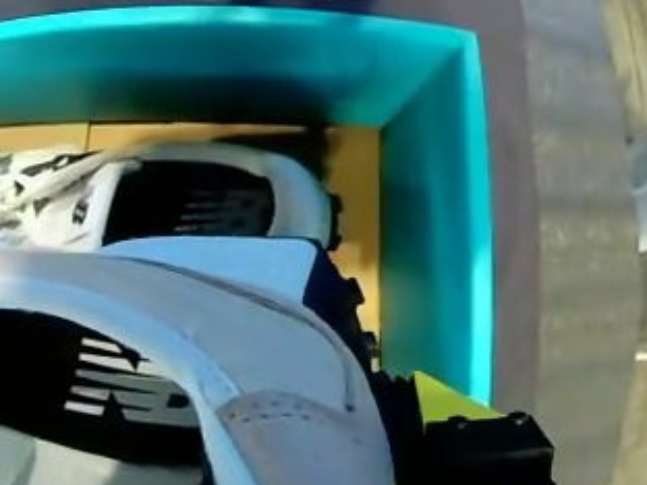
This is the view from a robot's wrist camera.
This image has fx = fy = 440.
### Need depth of the spot at column 339, row 185 from the camera.
Approx. 29.3 centimetres.

### Need depth of the spot at column 374, row 463 from the camera.
Approx. 7.0 centimetres.

### Need depth of the spot at column 370, row 206 from the camera.
Approx. 29.5 centimetres.

### Need depth of the spot at column 558, row 71 from the camera.
Approx. 32.7 centimetres.

### Need depth of the spot at column 436, row 220 from the camera.
Approx. 19.9 centimetres.

### Need depth of the spot at column 388, row 336 from the camera.
Approx. 27.4 centimetres.

### What's the range from the camera to the spot at column 436, row 268?
Approx. 20.0 centimetres.

